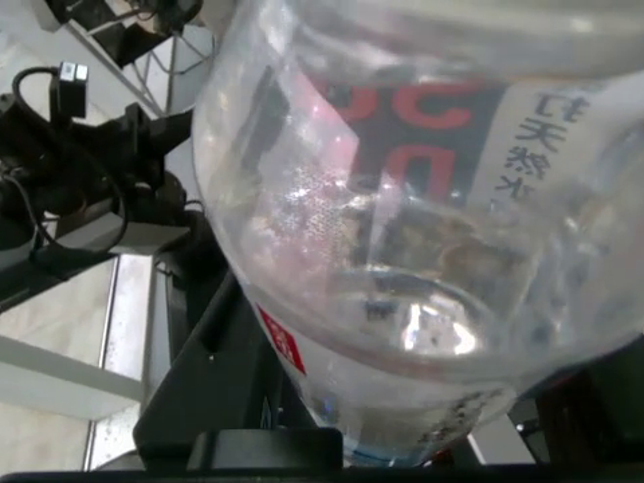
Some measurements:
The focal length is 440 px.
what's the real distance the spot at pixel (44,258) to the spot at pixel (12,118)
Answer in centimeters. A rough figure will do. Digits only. 17
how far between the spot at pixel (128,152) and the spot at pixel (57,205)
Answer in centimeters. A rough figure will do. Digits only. 10
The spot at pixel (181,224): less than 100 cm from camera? Yes.
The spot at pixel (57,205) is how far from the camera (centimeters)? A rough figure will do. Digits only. 50
